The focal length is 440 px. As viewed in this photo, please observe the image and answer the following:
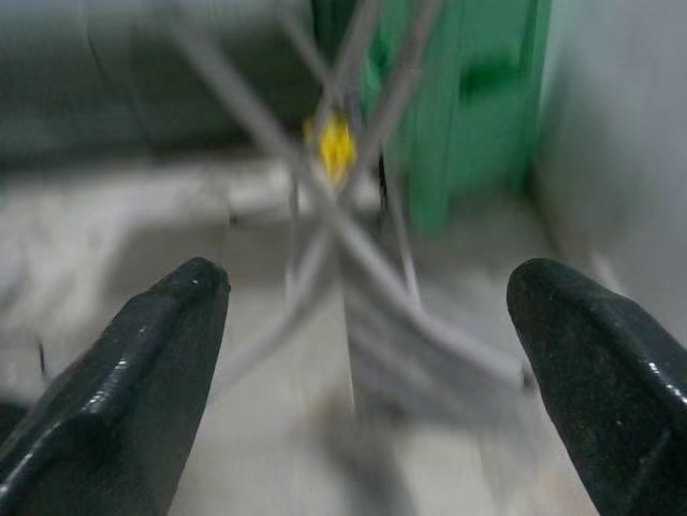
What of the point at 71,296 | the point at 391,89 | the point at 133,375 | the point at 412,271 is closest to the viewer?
the point at 133,375

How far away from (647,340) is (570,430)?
0.02 meters

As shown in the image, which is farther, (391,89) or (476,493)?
(476,493)

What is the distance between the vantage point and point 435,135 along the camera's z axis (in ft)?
2.87

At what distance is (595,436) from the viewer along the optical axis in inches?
2.77

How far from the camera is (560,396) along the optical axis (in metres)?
0.08

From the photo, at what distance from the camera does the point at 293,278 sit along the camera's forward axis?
3.132ft

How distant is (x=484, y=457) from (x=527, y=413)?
4.33 inches

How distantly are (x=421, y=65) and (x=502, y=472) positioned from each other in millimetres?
619

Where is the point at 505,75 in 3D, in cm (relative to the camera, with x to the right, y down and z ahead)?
(32.1, -35.2, 86.3)

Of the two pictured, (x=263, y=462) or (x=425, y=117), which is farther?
(x=425, y=117)

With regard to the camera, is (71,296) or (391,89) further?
(71,296)

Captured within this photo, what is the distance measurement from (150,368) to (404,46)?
46.4 centimetres

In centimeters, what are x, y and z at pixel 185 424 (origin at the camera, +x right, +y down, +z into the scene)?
(-2.8, 3.0, 7.6)

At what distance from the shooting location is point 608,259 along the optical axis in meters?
0.82

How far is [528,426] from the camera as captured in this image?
0.73 m

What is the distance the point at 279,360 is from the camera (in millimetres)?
849

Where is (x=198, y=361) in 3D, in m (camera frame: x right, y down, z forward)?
(-0.027, 0.020, 0.081)

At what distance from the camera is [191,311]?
7.8 cm

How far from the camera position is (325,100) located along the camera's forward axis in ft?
2.67

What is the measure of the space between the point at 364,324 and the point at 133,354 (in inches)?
32.76

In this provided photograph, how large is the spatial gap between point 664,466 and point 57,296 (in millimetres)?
1163

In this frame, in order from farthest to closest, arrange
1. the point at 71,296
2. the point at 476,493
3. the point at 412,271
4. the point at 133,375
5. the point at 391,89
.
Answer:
the point at 71,296, the point at 412,271, the point at 476,493, the point at 391,89, the point at 133,375
